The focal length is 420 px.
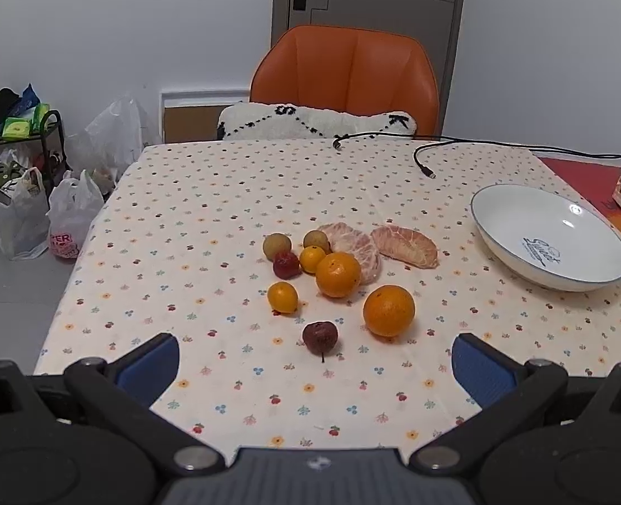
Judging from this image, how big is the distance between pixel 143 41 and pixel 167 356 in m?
1.803

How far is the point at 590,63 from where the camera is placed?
961 mm

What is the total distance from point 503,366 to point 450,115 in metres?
2.006

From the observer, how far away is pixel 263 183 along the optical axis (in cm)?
52.6

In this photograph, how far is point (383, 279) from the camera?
38.5 cm

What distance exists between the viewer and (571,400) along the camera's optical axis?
0.261 feet

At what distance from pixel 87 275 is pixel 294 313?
0.661 feet

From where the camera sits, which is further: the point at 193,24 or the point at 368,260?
the point at 193,24

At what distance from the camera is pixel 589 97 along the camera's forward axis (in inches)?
39.32

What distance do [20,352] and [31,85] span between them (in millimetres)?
1198

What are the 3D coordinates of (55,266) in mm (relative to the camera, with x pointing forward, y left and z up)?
(1497, 1062, -64)

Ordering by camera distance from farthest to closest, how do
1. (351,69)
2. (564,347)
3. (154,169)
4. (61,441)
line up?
(351,69) > (154,169) > (564,347) > (61,441)

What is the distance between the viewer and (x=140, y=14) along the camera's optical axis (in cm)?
144.2

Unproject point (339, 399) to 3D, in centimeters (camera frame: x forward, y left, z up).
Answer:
(27.4, -2.0, -10.2)

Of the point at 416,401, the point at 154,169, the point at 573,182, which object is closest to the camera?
the point at 416,401

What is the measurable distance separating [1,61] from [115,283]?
1862 millimetres

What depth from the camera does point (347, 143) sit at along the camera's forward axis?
2.191 ft

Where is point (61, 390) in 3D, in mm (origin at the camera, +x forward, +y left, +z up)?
(82, 59, -33)

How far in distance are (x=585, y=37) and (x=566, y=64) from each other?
0.132 metres

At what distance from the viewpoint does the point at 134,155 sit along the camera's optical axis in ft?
5.050

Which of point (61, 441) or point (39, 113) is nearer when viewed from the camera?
point (61, 441)

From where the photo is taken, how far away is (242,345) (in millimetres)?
309
